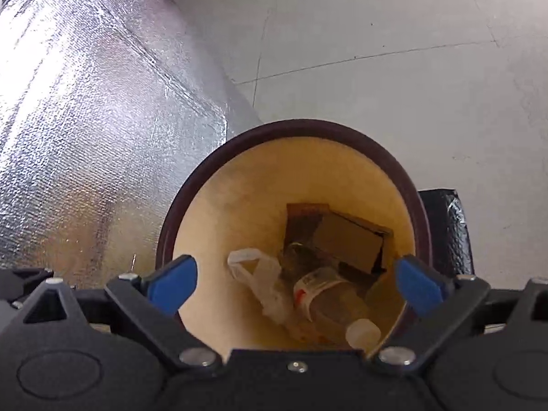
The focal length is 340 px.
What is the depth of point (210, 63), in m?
0.56
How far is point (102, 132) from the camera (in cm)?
32.2
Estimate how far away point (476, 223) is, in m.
0.67
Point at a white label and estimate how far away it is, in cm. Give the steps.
Pixel: (324, 277)
Opposite edges: (298, 308), (332, 268)
Size in the image = √((332 − 298)² + (308 − 268)²) = 52 px
Real size ≈ 5.9 cm
Distance = focal length × real size ÷ size in the image = 340 × 5.9 ÷ 52 = 38.6 cm
